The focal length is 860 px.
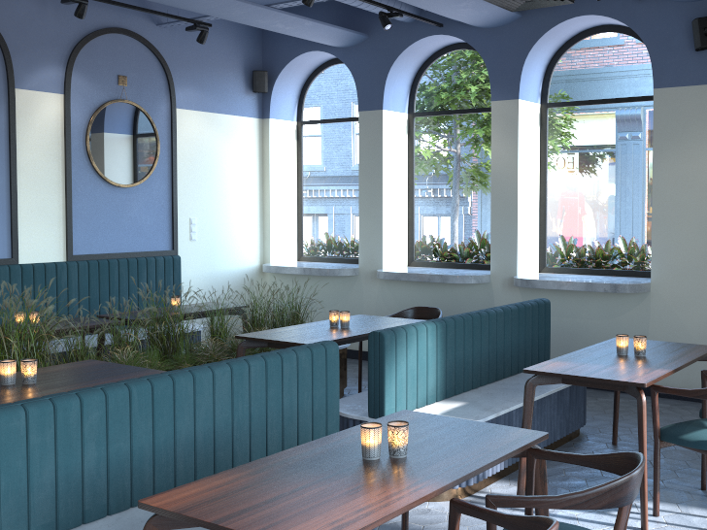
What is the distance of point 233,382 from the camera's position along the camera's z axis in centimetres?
392

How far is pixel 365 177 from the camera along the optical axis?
9.21 m

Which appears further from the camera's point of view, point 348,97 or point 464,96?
point 348,97

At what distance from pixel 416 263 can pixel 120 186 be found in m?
3.17

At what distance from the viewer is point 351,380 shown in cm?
829

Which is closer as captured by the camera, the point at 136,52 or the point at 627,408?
the point at 627,408

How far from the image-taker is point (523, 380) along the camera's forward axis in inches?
234

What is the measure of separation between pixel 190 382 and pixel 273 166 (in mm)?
6594

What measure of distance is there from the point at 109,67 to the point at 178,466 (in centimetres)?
570

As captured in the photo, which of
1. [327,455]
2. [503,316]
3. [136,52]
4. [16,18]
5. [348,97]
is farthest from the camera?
[348,97]

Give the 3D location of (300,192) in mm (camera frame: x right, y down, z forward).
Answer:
(-633, -872, 10413)

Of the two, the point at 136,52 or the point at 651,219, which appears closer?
the point at 651,219

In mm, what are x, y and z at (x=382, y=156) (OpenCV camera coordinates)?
(304, -1143, 9064)

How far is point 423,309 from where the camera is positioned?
7461 millimetres

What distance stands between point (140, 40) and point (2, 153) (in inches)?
74.0

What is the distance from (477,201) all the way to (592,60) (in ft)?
6.05

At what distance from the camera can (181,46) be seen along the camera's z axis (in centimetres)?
908

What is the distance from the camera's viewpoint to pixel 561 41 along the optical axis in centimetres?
817

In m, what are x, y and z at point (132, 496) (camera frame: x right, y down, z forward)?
(-0.87, 0.92, 3.51)

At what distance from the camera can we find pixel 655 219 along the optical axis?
732 centimetres

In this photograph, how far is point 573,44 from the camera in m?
8.19

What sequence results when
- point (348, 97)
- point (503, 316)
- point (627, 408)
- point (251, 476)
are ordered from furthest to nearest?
point (348, 97)
point (627, 408)
point (503, 316)
point (251, 476)

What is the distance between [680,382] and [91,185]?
5660 millimetres
